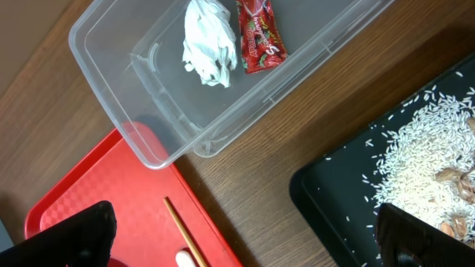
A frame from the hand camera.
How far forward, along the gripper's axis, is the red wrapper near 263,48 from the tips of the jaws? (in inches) Roughly 9.3 in.
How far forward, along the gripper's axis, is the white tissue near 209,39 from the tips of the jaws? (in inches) Roughly 9.9 in.
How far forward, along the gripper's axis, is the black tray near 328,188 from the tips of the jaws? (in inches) Roughly 6.8 in.
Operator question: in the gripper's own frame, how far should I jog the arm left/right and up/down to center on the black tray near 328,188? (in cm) Go 9.3 cm to the right and 13.1 cm down.
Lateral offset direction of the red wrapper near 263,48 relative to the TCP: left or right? Right, no doubt.
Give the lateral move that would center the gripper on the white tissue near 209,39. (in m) About 0.043 m to the left, I think.
